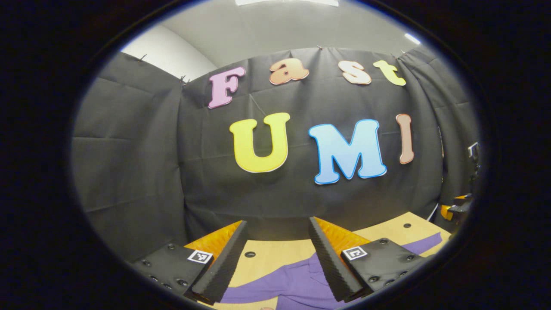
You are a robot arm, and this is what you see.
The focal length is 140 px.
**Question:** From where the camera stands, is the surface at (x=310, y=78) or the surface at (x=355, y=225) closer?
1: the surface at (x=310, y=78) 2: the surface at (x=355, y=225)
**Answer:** 2: the surface at (x=355, y=225)

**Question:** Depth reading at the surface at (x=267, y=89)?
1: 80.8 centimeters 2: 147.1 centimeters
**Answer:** 1: 80.8 centimeters

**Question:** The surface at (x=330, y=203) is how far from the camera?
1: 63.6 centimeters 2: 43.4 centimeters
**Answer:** 1: 63.6 centimeters

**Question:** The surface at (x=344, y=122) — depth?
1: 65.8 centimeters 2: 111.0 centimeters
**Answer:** 1: 65.8 centimeters

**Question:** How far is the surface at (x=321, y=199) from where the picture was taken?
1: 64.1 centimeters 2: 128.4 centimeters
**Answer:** 1: 64.1 centimeters

